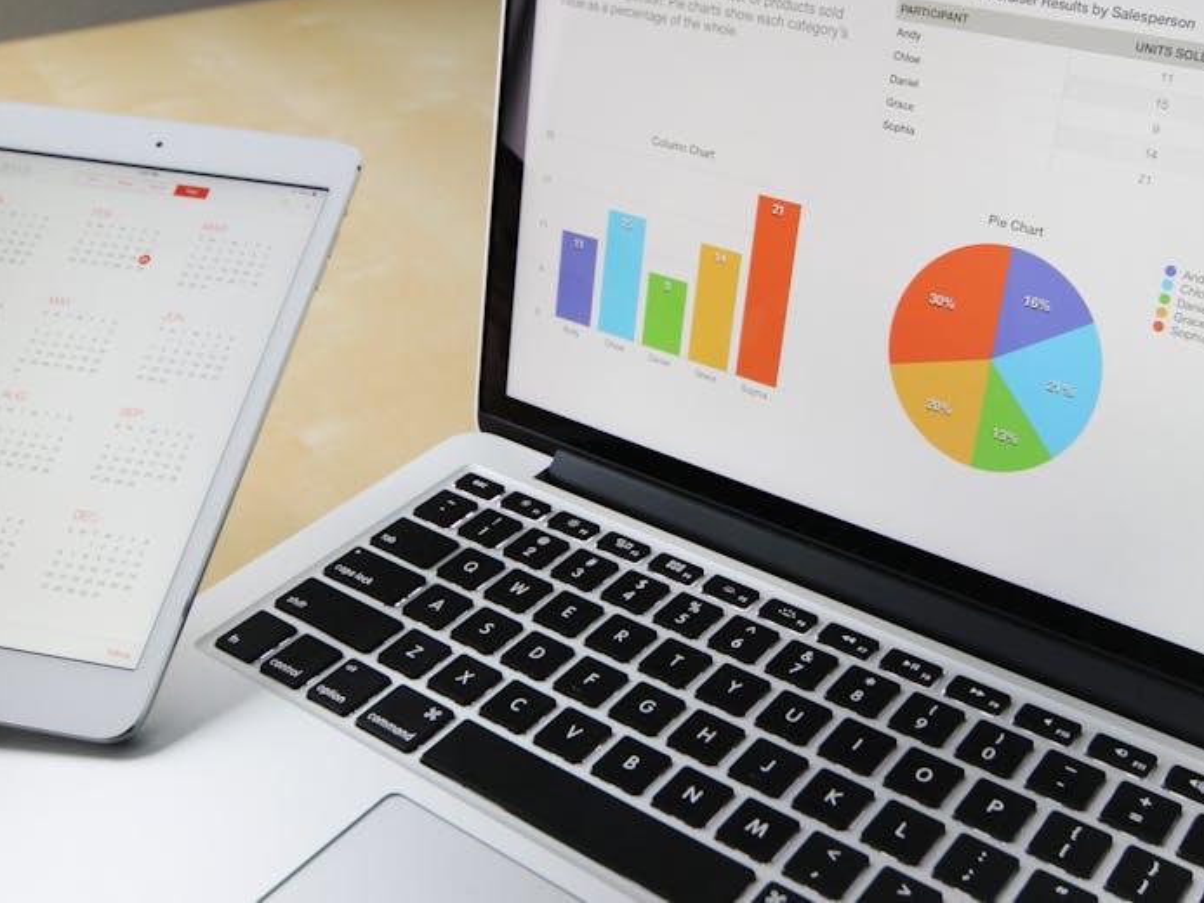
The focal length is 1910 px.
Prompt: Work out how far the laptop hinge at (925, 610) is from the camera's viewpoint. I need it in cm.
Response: That's 55.3 centimetres.

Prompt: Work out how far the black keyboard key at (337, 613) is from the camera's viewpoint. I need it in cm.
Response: That's 56.1 centimetres.

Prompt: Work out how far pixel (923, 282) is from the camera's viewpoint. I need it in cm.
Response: That's 53.9 centimetres.

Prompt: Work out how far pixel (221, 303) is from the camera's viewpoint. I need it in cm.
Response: That's 57.6 centimetres.

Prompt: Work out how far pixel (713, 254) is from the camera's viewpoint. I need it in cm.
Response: That's 57.5 centimetres.

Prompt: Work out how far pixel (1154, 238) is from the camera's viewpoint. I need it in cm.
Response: That's 50.0 centimetres.

